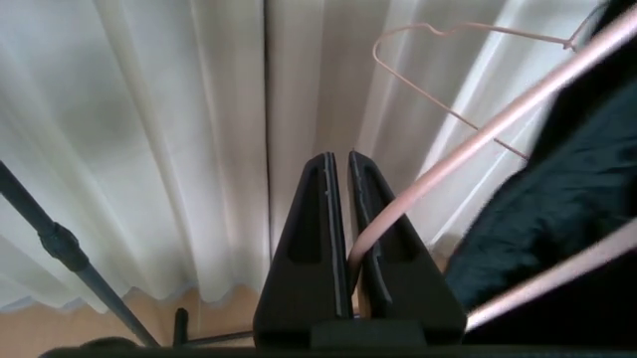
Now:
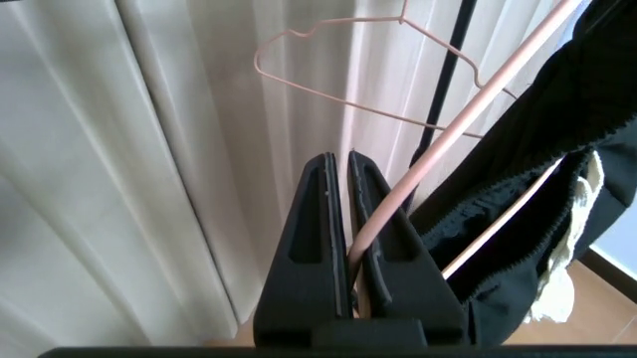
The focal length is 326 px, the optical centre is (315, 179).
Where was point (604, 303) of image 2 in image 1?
out of view
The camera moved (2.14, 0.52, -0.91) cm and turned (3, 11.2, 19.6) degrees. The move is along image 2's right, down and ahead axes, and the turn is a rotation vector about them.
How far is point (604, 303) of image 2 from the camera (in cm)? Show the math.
Same point in image 1: out of view, so can't triangulate
Depth by eye ≈ 128.3 cm
